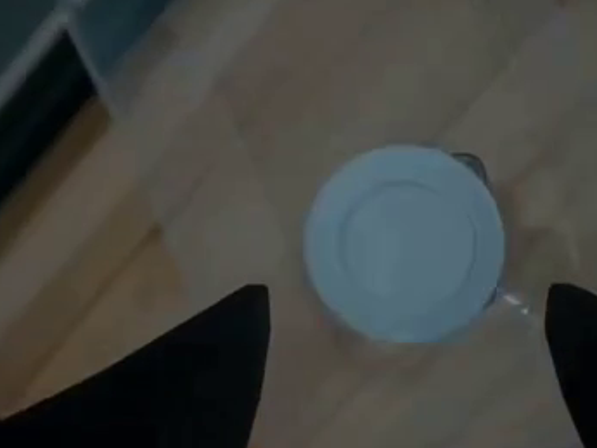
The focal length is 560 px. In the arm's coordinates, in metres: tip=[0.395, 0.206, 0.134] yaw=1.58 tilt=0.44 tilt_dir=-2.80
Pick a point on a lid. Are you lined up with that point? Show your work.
Lid: pixel (407, 243)
Spot straight below the gripper: (417, 306)
Gap right in the picture ≈ -0.002 m
Gap up in the picture ≈ 0.014 m
Picture right, in the arm's axes = (cos(yaw), sin(yaw)) = (cos(1.58), sin(1.58)) = (-0.009, 1.000)
Picture up, in the arm's axes = (-sin(yaw), cos(yaw)) = (-1.000, -0.009)
Move = gap right × picture right + gap up × picture up = -0.002 × (-0.009, 1.000) + 0.014 × (-1.000, -0.009) = (-0.014, -0.002) m
New position = tip + move = (0.395, 0.206) + (-0.014, -0.002) = (0.381, 0.204) m
Length of the move = √((-0.014)² + (-0.002)²) = 0.014 m
Lined up (within 0.02 m)? 0.014 < 0.02, so yes
